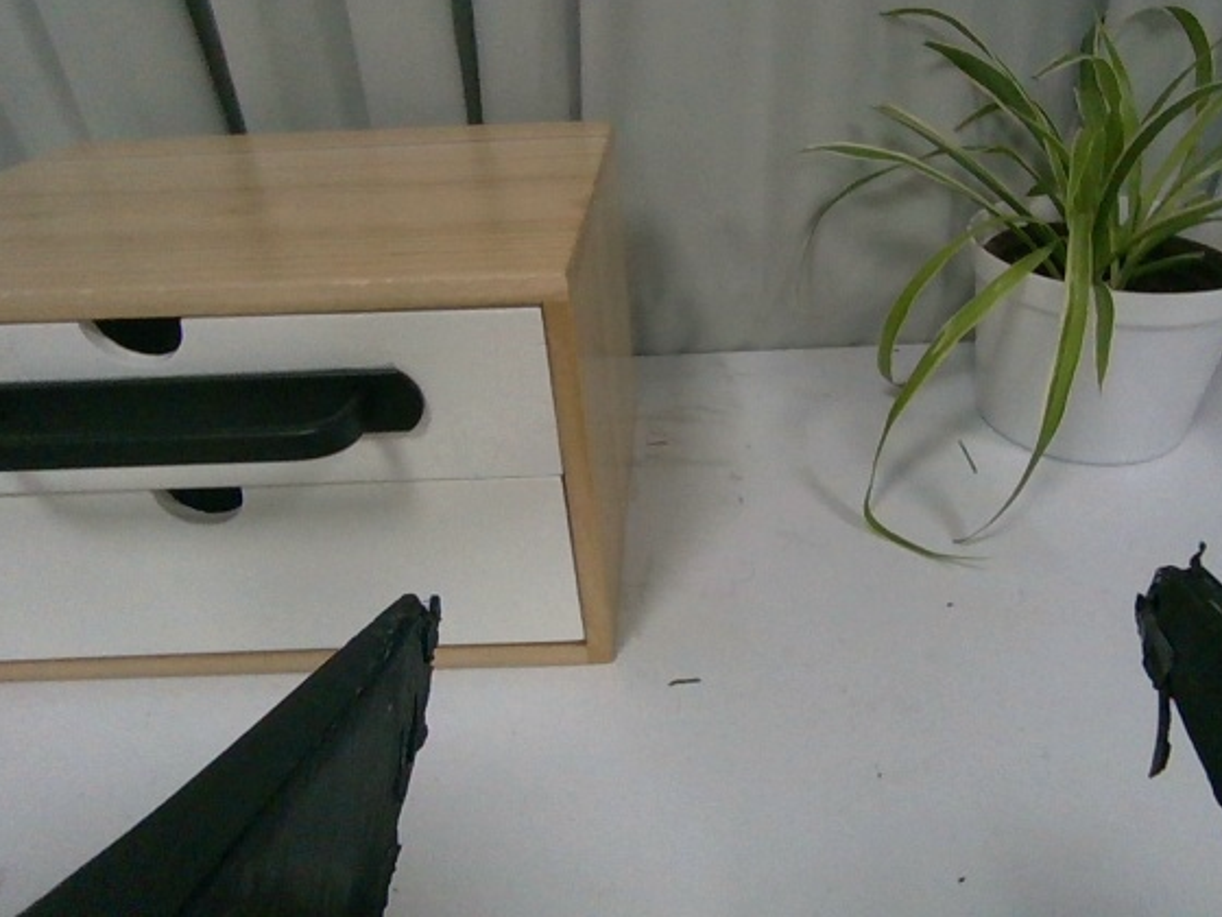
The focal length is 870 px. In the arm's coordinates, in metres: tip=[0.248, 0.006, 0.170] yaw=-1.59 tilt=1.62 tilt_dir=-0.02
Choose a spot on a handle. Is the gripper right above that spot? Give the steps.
Handle: pixel (204, 418)
Going straight down, the gripper lands: below the image
Offset right in the image ~ -0.191 m
Offset up in the image ~ 0.207 m
Image right, in the arm's axes = (cos(yaw), sin(yaw)) = (cos(-1.59), sin(-1.59)) = (-0.019, -1.000)
Image up, in the arm's axes = (-sin(yaw), cos(yaw)) = (1.000, -0.019)
Move = offset right * image right + offset up * image up = -0.191 * (-0.019, -1.000) + 0.207 * (1.000, -0.019) = (0.211, 0.187) m
Target = tip + move = (0.248, 0.006) + (0.211, 0.187) = (0.459, 0.193) m
Length of the move = sqrt(0.211**2 + 0.187**2) = 0.282 m
Lined up (within 0.02 m)? 0.282 >= 0.02, so no
